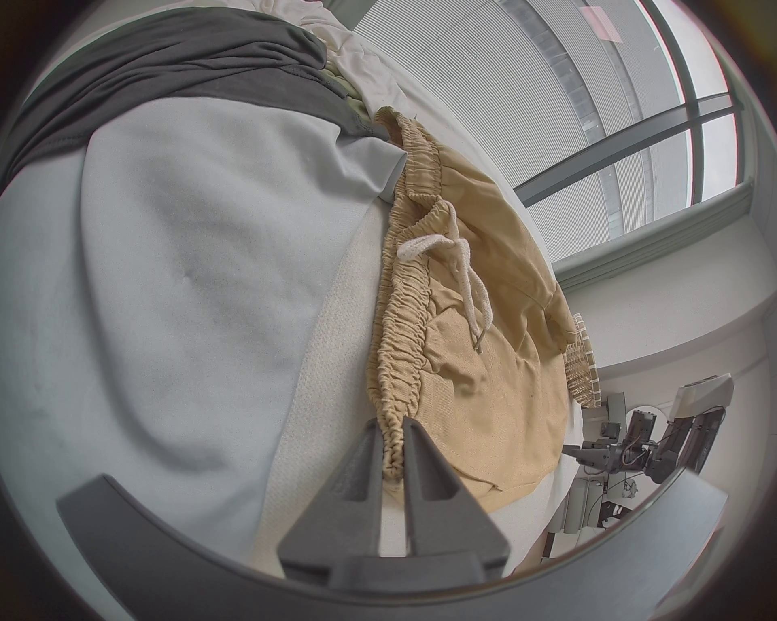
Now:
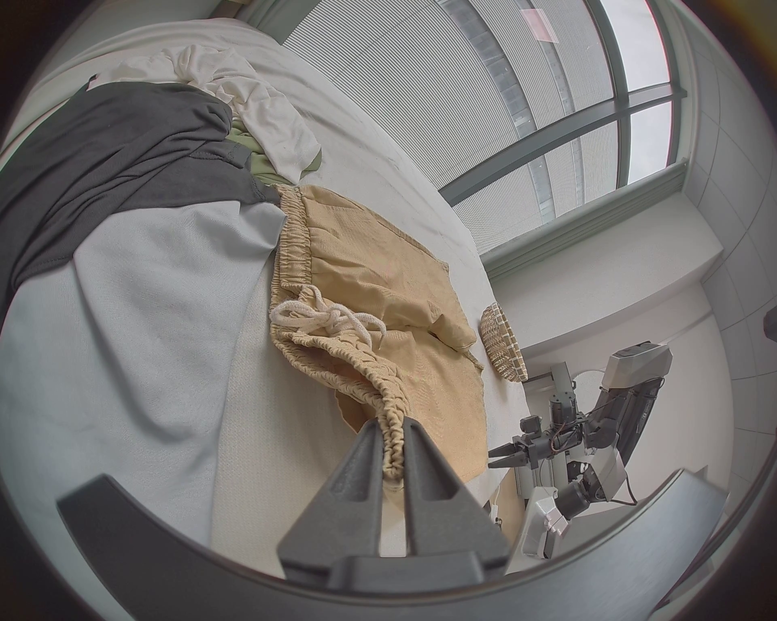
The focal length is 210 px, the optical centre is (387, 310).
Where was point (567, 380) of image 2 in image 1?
[622, 412]
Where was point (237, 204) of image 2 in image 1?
[337, 129]
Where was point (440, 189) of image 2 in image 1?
[513, 188]
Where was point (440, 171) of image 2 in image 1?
[511, 171]
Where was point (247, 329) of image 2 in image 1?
[337, 293]
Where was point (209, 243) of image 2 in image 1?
[298, 158]
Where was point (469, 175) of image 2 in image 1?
[541, 177]
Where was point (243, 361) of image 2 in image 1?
[326, 342]
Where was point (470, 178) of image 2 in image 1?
[542, 181]
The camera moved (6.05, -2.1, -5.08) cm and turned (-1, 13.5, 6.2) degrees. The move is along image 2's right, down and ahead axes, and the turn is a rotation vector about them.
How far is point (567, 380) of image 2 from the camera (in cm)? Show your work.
Match in image 1: (622, 412)
Lens distortion: too large to triangulate
Depth ≈ 159.3 cm
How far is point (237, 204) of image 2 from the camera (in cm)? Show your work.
Match in image 1: (337, 129)
Lens distortion: too large to triangulate
Depth ≈ 14.0 cm
